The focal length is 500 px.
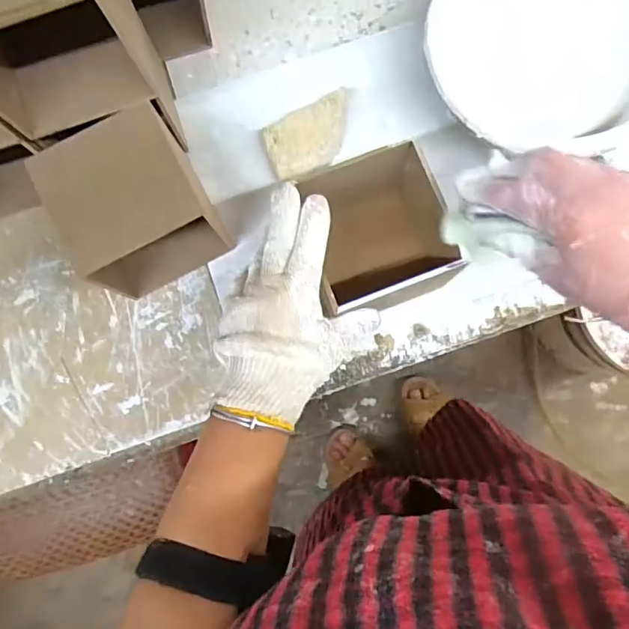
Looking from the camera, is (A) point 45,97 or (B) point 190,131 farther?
(B) point 190,131

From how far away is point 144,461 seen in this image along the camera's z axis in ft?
2.19

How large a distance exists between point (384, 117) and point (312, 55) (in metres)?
0.11

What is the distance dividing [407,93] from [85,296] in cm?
38.7

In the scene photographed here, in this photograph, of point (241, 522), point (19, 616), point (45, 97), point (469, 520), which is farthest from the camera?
point (19, 616)

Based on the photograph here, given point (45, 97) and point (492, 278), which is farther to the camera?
point (492, 278)

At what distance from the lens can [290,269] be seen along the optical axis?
36.8 centimetres

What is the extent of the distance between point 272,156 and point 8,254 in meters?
0.28

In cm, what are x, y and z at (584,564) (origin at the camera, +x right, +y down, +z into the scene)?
(9.1, 8.5, 17.1)

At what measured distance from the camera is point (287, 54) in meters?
0.54

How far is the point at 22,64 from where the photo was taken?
391mm

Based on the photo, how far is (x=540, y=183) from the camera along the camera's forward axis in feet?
0.97

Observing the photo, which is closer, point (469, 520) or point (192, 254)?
point (469, 520)

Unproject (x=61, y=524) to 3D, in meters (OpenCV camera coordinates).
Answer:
(-0.336, 0.279, 0.669)

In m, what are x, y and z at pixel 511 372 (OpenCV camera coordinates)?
(0.453, 0.134, 1.163)

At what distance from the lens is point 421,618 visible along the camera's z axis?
167mm

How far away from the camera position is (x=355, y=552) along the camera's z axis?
21.4 centimetres

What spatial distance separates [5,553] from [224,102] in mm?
632

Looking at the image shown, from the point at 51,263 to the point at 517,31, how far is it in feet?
1.69

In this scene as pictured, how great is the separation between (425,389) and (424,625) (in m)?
0.97

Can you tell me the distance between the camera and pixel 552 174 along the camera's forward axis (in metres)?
0.29

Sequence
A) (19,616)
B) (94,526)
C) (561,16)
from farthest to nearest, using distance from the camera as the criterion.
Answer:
(19,616), (94,526), (561,16)

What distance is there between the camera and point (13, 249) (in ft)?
1.66
